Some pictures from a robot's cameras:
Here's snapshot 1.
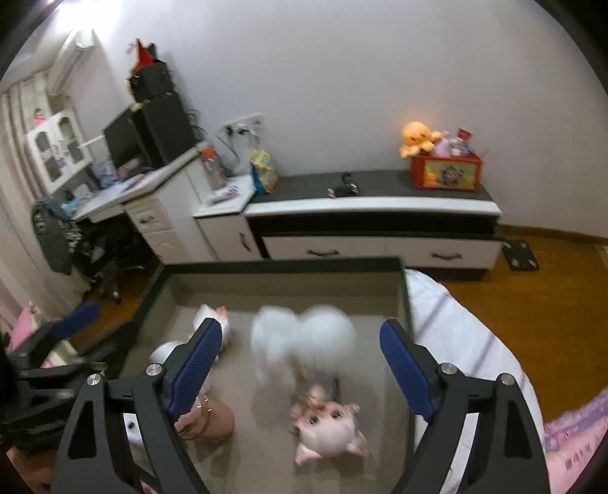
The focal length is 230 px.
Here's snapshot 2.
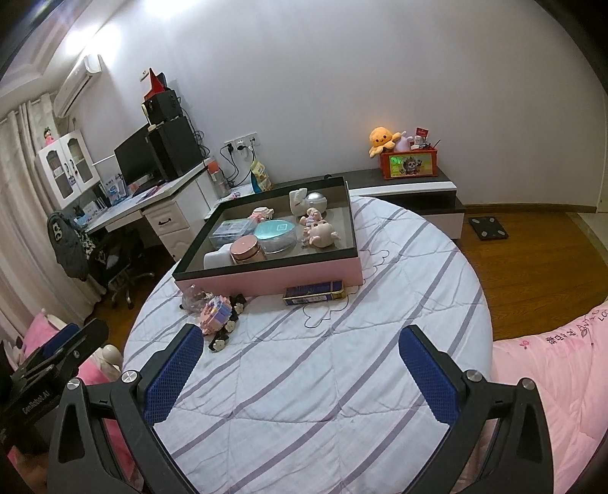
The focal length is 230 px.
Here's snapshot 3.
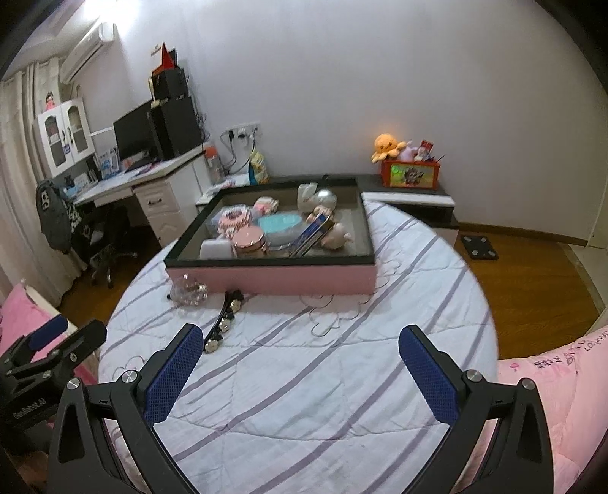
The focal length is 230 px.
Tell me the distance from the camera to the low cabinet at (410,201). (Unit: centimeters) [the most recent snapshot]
104.5
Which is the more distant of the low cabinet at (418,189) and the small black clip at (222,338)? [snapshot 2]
low cabinet
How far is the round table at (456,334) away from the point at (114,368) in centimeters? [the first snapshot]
34.3
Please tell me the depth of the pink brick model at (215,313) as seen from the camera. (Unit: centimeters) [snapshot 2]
27.3
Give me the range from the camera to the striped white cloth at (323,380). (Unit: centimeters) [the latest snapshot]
19.8
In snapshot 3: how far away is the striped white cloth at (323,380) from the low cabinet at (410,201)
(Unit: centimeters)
107.8
